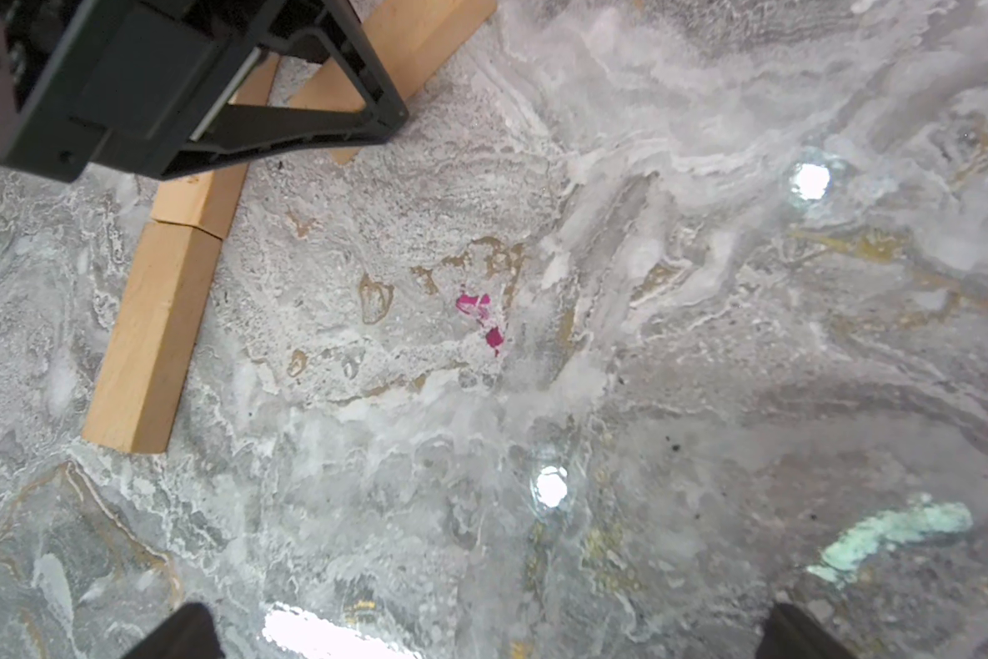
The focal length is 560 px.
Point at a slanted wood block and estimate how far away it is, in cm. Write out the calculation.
Position in the image: (132, 402)
Opposite edges: (113, 326), (192, 349)
Span in pixels = √((192 - 113)² + (349 - 326)²) = 82 px
Real span ≈ 2.8 cm
Depth = focal length × real span / span in pixels = 560 × 2.8 / 82 = 19.1 cm
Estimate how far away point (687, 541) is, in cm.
14.3
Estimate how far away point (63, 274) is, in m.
0.237
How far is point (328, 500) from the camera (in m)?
0.177
